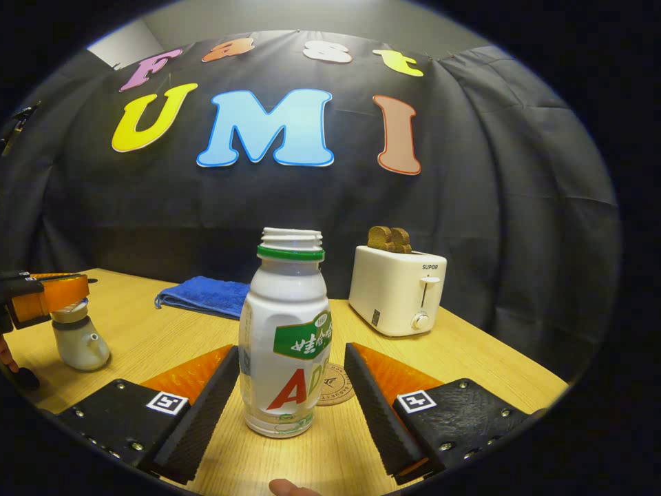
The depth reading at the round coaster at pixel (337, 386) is 20.2 centimetres.
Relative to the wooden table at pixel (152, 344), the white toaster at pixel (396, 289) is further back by 13.1 centimetres.
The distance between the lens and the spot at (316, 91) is 47.7 centimetres.
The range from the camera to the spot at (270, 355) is 9.5 centimetres.
